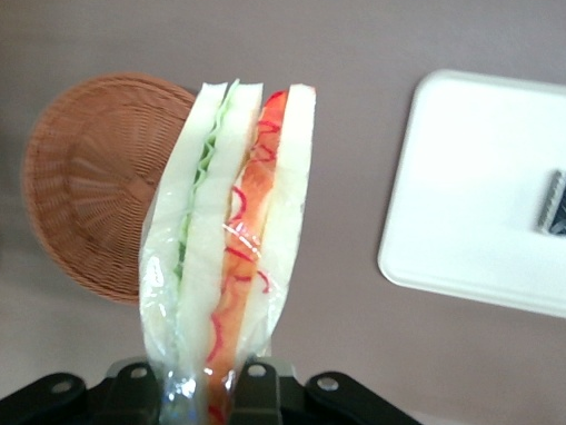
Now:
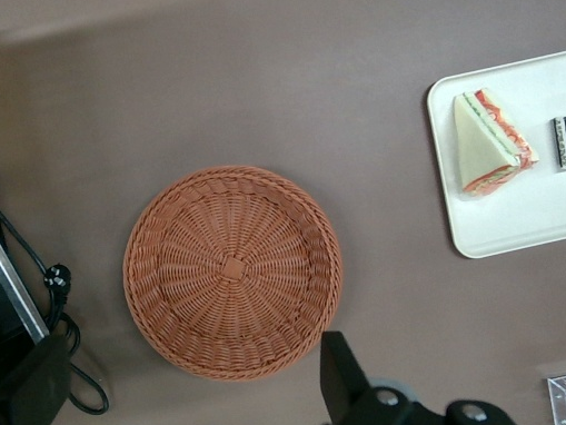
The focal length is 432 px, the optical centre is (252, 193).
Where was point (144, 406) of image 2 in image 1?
[24, 281]
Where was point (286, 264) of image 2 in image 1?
hidden
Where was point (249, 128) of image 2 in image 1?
[208, 47]
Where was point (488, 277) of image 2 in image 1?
[402, 307]
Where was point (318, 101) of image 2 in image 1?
[294, 45]
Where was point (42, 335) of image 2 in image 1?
out of view
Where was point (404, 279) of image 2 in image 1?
[312, 272]
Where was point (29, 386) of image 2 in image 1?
on the gripper
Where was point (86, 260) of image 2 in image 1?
[7, 123]
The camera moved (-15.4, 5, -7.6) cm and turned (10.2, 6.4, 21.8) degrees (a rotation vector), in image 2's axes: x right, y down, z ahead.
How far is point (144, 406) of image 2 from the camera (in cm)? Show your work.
Match in image 1: (24, 281)
Lens distortion: small
Corrected for the turn = (24, 281) rotated by (-10.2, -6.4, -21.8) degrees = (12, 475)
Parallax in x = 12 − 144 = -132 px
Pixels from centre = 12 − 252 = -240 px
Depth = (focal length × move right − pixels from centre × move ahead) ÷ parallax = (432 × (-15.4) − (-240) × (-7.6)) ÷ (-132) = (-6652.8 − 1824) ÷ (-132) = -8476.8 ÷ (-132) = 64.2 cm
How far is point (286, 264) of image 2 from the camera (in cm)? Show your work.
Match in image 1: hidden, so can't triangulate
Estimated depth ≈ 61.5 cm
